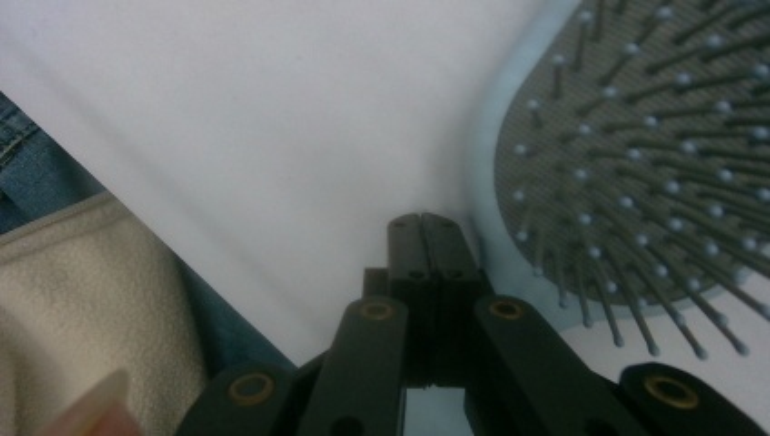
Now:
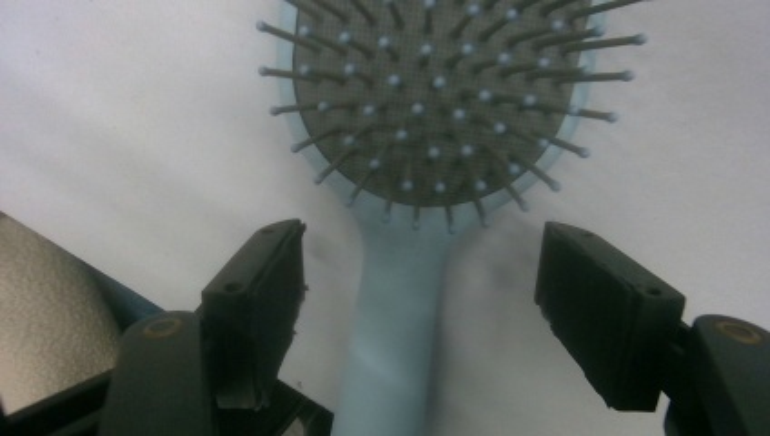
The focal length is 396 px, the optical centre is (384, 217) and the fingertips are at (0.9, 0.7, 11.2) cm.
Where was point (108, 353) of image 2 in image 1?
[189, 367]
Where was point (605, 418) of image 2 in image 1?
out of view
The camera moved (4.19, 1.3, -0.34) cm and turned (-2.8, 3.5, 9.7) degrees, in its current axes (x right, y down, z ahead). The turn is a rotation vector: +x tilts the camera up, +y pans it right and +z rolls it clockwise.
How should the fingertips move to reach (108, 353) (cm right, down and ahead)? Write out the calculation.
In image 1: (189, 367)
Lens distortion: small
Without the rotation = (189, 367) rotated by (2.8, -3.5, -9.7) degrees = (189, 382)
Shift in x = 189 - 108 = 81 px
Pixels from centre = 189 - 384 = -195 px
Depth = (focal length × move right - pixels from centre × move ahead) / shift = (396 × 4.19 - (-195) × (-0.34)) / 81 = (1659.24 - 66.3) / 81 = 1592.94 / 81 = 19.7 cm
Right of the camera ≈ -13.9 cm
Down from the camera ≈ 6.8 cm
Offset = (right, down, depth) - fingertips = (-13.9, 6.8, 19.7) - (0.9, 0.7, 11.2) = (-14.8, 6.1, 8.5) cm
Is that point where the fingertips would close? no
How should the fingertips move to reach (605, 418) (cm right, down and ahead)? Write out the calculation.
In image 1: out of view, so can't triangulate
Depth by eye ≈ 13.9 cm
Right of the camera = (x - centre x) × depth / focal length = (605 - 384) × 13.9 / 396 = 7.8 cm
Down from the camera = (y - centre y) × depth / focal length = (418 - 217) × 13.9 / 396 = 7.1 cm
Offset = (right, down, depth) - fingertips = (7.8, 7.1, 13.9) - (0.9, 0.7, 11.2) = (6.9, 6.4, 2.7) cm
Is that point where the fingertips would close? no
